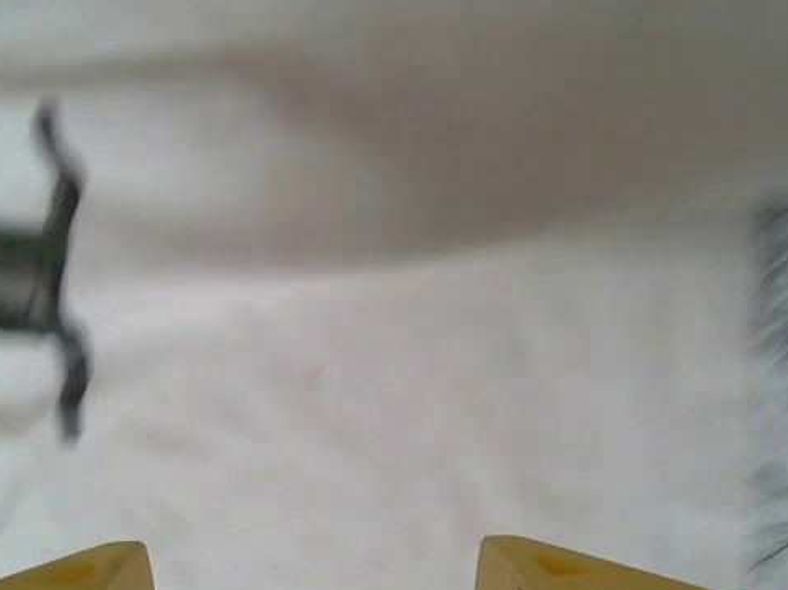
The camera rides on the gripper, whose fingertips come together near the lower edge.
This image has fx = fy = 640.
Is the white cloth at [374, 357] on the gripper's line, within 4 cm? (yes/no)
yes
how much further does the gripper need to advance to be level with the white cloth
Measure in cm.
10.2
